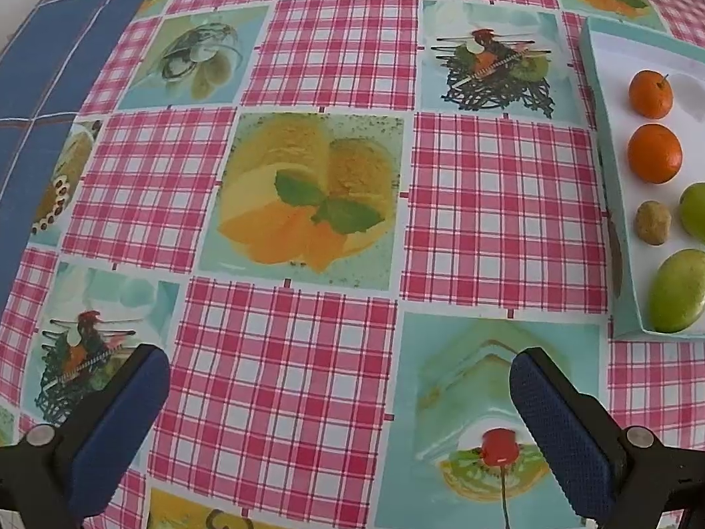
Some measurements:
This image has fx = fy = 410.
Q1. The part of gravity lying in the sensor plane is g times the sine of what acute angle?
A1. 18°.

